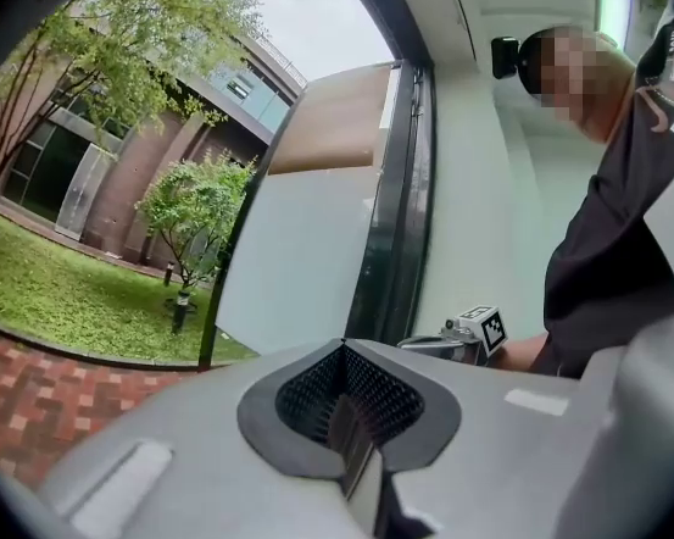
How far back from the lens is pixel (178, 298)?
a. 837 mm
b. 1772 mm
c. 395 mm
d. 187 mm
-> b
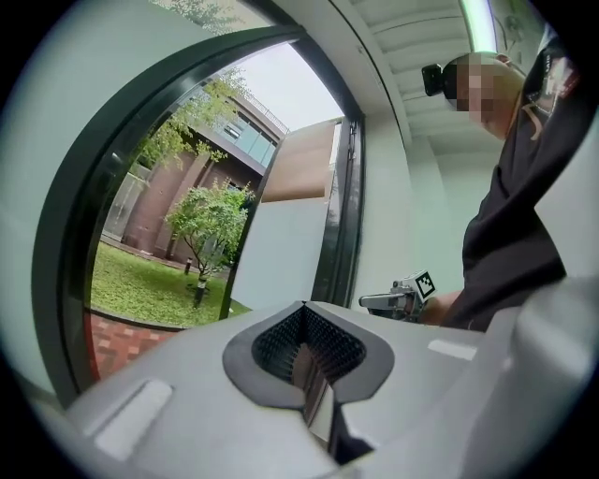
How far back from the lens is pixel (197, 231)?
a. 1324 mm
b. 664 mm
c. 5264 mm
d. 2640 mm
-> d
